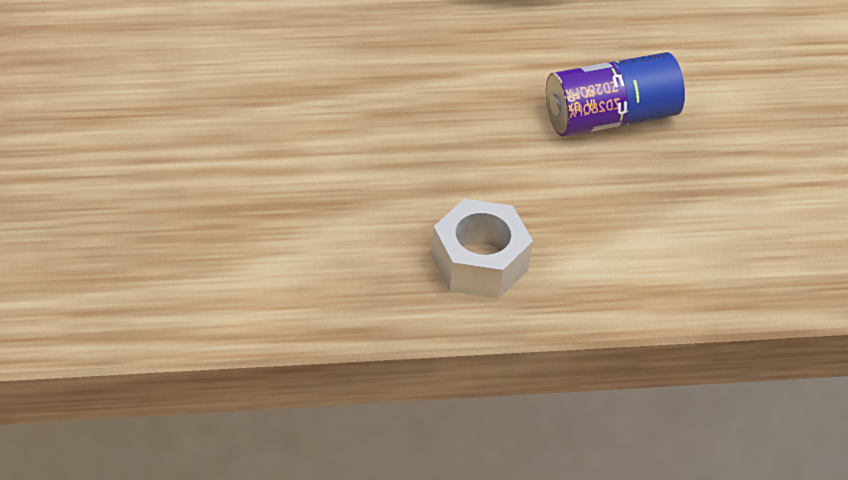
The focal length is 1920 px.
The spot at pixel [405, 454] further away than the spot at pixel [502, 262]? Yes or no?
Yes.

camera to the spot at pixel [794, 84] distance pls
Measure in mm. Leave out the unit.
798

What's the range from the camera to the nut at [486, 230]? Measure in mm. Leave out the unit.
723

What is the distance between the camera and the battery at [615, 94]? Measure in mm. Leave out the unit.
755

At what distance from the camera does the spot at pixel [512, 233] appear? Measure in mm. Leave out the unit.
710

